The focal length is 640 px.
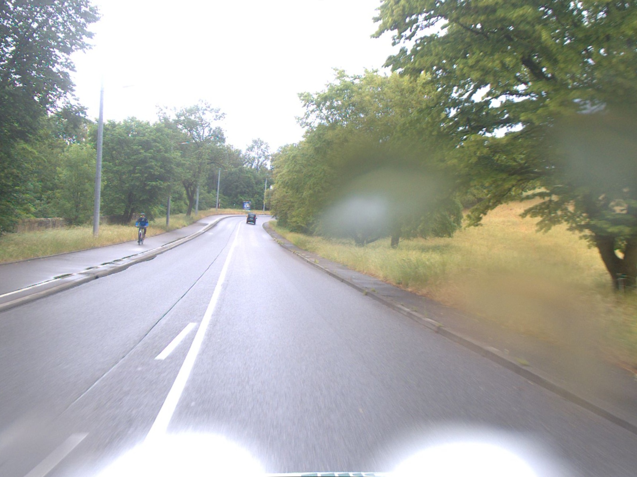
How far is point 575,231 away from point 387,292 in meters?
4.63

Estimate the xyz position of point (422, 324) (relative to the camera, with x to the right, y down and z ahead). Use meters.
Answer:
(1.81, 1.43, 11.17)

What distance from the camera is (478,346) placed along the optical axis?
8.67 meters

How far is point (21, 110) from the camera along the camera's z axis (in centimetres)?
2447

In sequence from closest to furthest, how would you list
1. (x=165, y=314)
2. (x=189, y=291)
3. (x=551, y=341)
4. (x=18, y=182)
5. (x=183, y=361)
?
(x=183, y=361) < (x=551, y=341) < (x=165, y=314) < (x=189, y=291) < (x=18, y=182)

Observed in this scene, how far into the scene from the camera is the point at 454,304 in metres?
13.8

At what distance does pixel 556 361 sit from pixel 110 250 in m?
27.5

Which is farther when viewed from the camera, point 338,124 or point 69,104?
point 338,124

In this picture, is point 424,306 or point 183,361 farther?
point 424,306

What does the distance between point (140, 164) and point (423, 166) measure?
158 ft

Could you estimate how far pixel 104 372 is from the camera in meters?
7.03

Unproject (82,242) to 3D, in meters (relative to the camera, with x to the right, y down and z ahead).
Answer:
(-11.29, 0.20, 30.73)

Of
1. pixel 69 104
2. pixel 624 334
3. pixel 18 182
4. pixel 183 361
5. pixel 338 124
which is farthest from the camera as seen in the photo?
pixel 338 124

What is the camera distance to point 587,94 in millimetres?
13064

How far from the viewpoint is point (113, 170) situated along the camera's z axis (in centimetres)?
5880

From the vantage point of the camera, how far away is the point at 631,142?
43.4ft

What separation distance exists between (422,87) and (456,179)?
10.1 feet

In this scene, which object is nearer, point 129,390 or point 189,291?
point 129,390

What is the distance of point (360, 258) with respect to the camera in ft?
84.2

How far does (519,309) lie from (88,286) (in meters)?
11.7

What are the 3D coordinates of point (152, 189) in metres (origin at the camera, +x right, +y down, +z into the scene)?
(-15.21, -4.31, 58.97)

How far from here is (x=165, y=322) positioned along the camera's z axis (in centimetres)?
1084

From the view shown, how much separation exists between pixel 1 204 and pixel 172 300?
1458 cm
